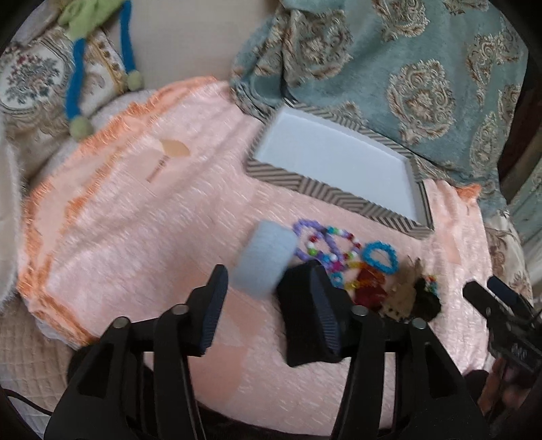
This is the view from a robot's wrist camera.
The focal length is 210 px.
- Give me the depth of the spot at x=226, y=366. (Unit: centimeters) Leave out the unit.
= 17
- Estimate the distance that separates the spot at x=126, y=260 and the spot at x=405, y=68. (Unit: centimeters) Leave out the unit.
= 64
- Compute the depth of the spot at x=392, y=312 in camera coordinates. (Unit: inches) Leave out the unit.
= 7
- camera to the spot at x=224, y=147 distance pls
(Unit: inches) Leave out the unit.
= 12
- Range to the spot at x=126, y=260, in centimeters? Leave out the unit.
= 18
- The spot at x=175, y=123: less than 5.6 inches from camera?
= no
